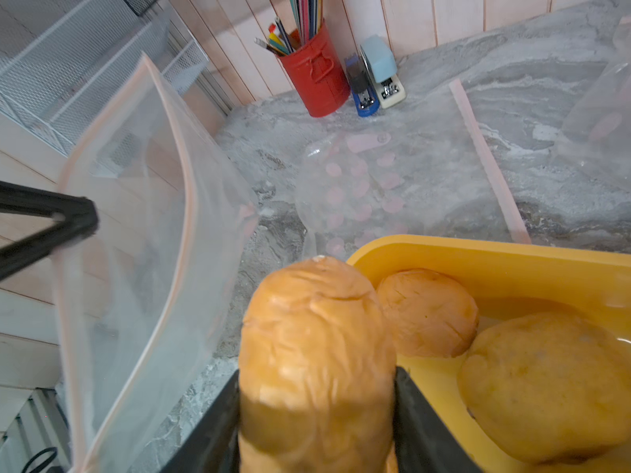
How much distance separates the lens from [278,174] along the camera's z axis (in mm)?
486

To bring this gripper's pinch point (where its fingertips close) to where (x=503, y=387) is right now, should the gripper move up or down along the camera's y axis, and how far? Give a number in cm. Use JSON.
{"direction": "down", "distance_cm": 3.1}

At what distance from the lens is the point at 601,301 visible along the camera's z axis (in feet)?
0.56

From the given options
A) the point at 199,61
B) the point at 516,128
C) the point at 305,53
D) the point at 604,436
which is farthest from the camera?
the point at 199,61

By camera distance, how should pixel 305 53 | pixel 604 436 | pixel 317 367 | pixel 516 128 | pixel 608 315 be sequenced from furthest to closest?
pixel 305 53 > pixel 516 128 > pixel 608 315 > pixel 604 436 > pixel 317 367

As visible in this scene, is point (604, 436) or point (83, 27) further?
point (83, 27)

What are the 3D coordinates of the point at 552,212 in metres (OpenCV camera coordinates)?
(0.218, -0.021, 0.239)

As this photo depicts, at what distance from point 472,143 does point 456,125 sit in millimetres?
39

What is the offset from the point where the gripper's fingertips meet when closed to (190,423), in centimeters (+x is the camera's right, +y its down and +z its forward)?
(-15.0, 15.7, 22.3)

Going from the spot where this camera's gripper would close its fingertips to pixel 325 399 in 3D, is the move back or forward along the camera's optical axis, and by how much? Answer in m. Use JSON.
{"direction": "back", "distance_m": 0.026}

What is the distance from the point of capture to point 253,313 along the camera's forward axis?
3.31 inches

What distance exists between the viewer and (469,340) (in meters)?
0.19

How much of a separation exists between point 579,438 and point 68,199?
0.30 m

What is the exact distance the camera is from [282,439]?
0.07 meters

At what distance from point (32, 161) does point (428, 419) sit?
28.07 inches

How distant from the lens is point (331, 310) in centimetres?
7.8

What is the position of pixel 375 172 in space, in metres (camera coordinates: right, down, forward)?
(0.084, -0.084, 0.369)

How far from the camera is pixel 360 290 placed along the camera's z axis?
0.283 ft

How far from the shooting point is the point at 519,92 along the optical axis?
316mm

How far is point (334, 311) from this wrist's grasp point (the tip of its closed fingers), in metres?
0.03

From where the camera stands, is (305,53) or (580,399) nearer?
(580,399)

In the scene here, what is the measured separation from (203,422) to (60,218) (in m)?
0.15

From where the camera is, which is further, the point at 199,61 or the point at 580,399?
the point at 199,61

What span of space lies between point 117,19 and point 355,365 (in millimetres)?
694

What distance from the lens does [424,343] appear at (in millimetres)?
198

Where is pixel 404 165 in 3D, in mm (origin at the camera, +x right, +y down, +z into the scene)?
(118, -88, 350)

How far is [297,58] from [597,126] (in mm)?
386
